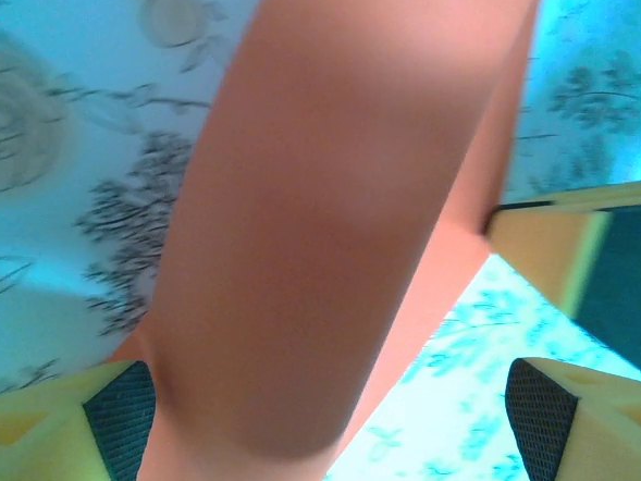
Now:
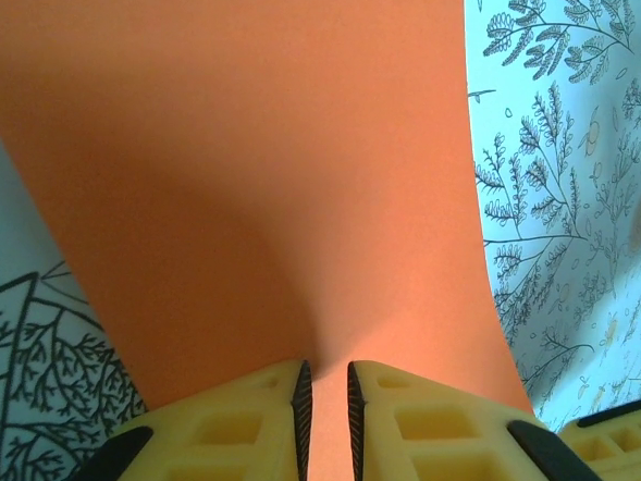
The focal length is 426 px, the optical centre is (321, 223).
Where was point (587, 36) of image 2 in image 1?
[625, 101]
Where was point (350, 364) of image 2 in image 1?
moved
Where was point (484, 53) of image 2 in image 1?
[550, 111]
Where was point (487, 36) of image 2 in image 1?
[552, 100]
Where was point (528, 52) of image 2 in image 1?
[580, 111]
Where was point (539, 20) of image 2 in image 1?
[589, 90]
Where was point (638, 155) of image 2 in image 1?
out of view
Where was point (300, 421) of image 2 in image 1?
on the gripper
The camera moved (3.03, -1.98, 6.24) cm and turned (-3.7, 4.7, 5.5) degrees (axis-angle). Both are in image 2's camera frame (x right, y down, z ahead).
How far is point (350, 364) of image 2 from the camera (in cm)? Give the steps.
Match in image 1: it moved, so can't triangulate
Depth ≈ 8.9 cm
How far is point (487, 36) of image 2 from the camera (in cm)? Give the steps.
Match in image 1: (552, 100)
Lens distortion: small
Without the rotation = (552, 100) rotated by (3.7, -4.7, -5.5) degrees = (499, 55)
Parallax in y = 55 - 36 = 19 px
Pixels from centre = 55 - 223 = -168 px
Depth = (focal length × move down - pixels from centre × move ahead) / parallax = (426 × (-1.98) - (-168) × 6.24) / 19 = (-843.48 - (-1048.32)) / 19 = 204.84 / 19 = 10.8 cm
